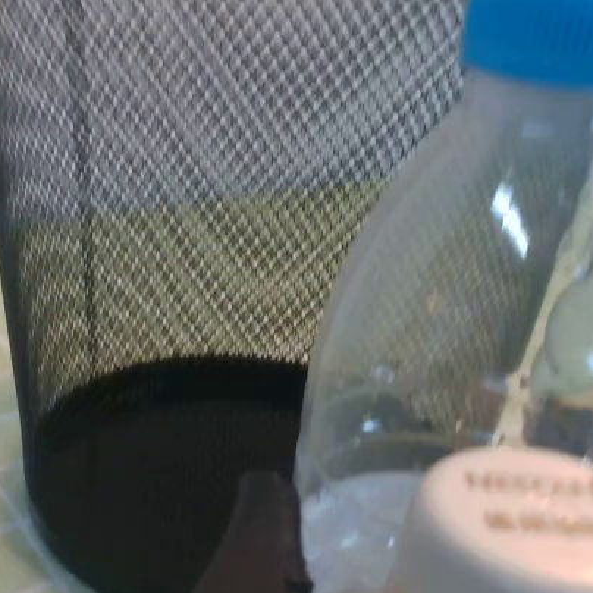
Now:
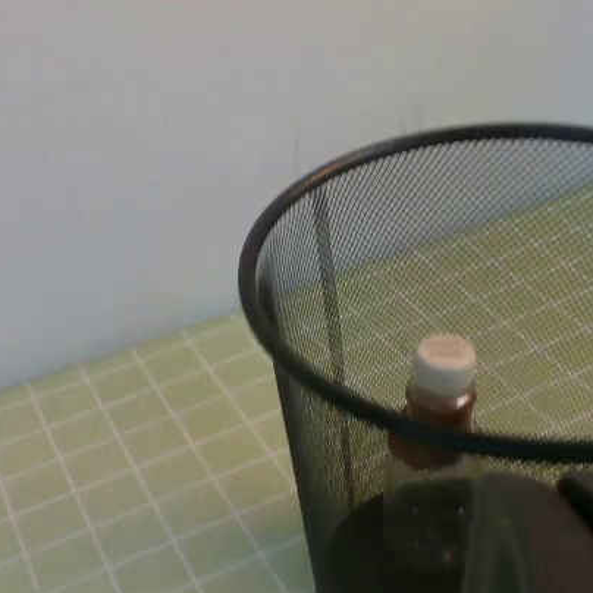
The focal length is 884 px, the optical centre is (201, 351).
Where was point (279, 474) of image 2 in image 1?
[5, 357]
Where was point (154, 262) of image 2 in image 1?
out of view
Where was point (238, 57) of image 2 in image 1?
out of view
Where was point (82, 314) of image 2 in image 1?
out of view
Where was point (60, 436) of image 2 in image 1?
out of view
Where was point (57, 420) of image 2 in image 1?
out of view
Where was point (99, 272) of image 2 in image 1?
out of view
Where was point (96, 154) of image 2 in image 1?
out of view
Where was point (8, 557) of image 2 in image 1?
out of view
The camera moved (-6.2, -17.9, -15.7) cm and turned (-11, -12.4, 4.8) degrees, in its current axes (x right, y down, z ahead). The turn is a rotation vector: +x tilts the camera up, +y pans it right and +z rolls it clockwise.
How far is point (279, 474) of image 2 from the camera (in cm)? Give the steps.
Same point in image 1: (5, 357)
Lens distortion: small
With the camera's turn undone = (5, 357) rotated by (11, 12.4, -4.8) degrees = (192, 195)
Shift in y = 195 - 474 = -279 px
Pixels from centre = 195 - 351 = -156 px
Depth = (focal length * move down - pixels from centre * move ahead) / shift = (884 * (-17.9) - (-156) * (-15.7)) / (-279) = (-15823.6 - 2449.2) / (-279) = -18272.8 / (-279) = 65.5 cm
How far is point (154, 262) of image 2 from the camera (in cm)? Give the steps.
Same point in image 1: out of view, so can't triangulate
Estimated depth ≈ 75.5 cm
